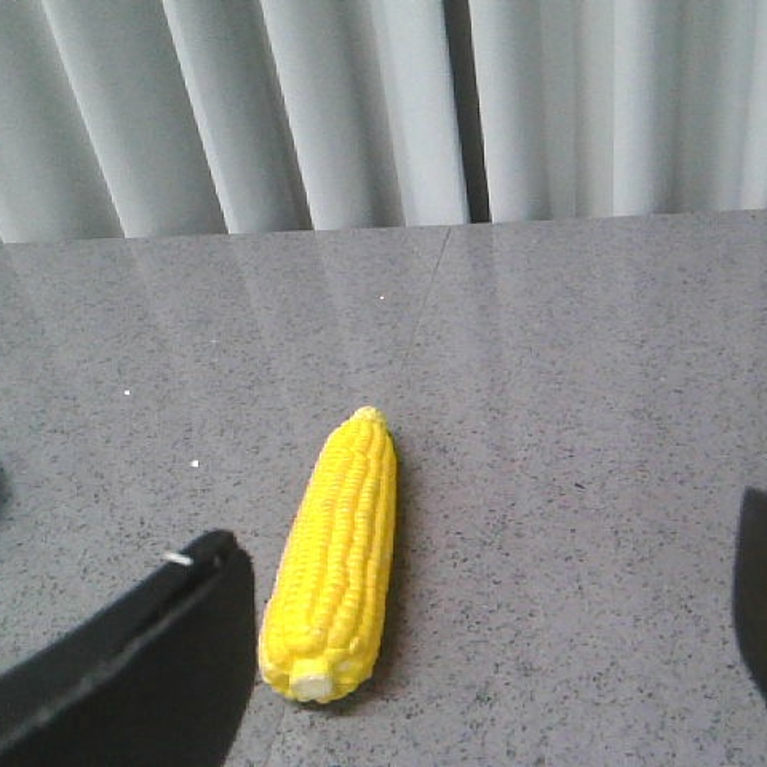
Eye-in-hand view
**Is the corn at [320, 635] less than 51 cm from where the fingers end? Answer in JSON.**
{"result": true}

